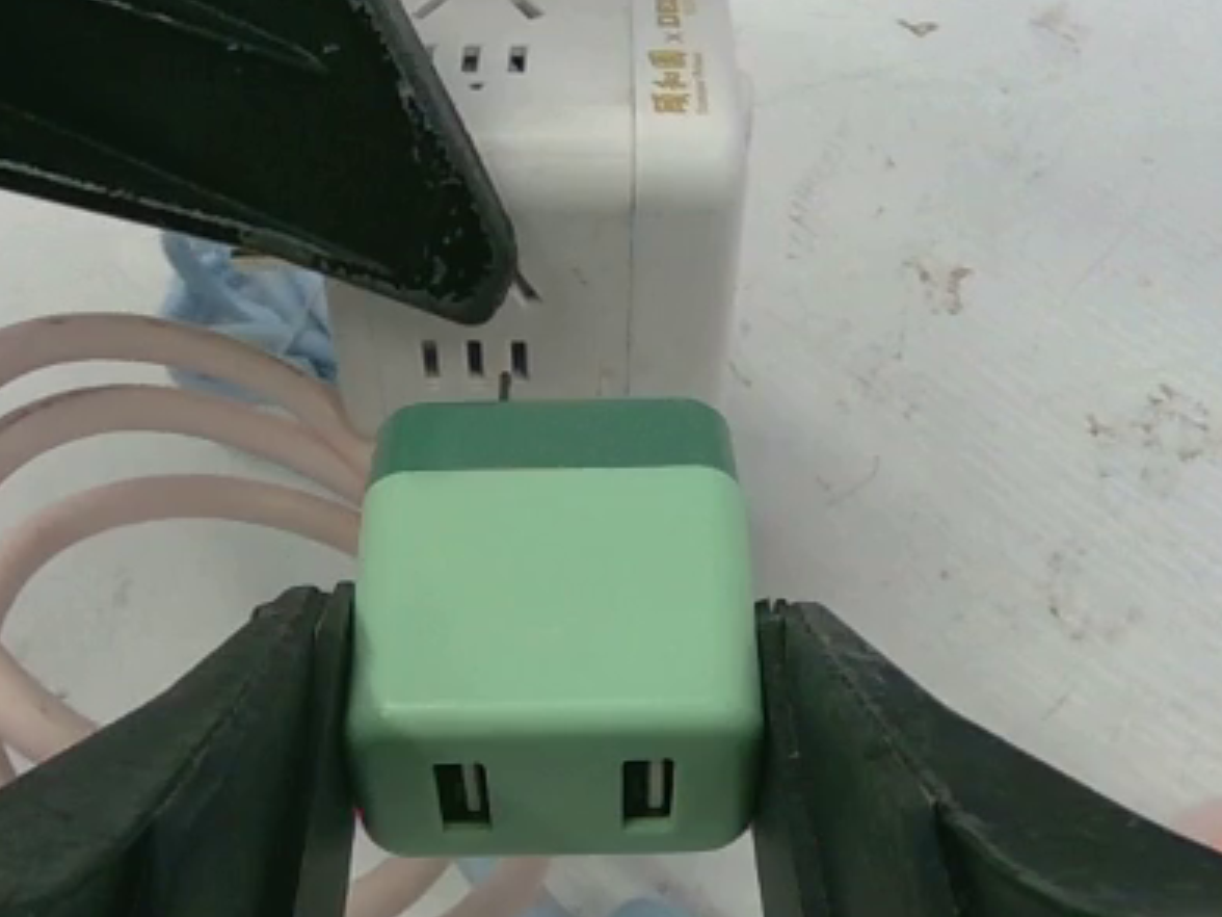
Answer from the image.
- Is the green plug supposed to come closer to the camera or go farther from the camera to get to the white adapter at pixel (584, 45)?
= farther
- Starting at the white adapter in the picture, would you move down or up to reach the green plug?
= down
- Is the green plug more than 2 cm wide? Write 1 for yes and 0 for no.
= 1
